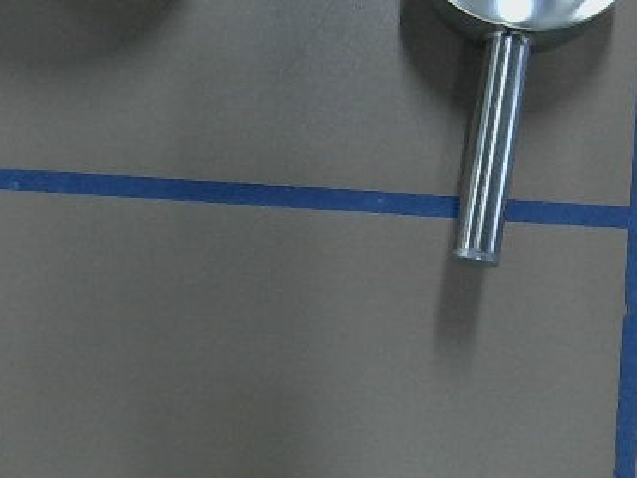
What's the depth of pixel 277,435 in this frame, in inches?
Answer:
approx. 14.1 in
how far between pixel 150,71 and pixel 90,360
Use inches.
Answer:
approx. 5.4 in
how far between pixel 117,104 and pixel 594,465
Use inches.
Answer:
approx. 10.7 in
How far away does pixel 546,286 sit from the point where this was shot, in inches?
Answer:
approx. 14.0 in
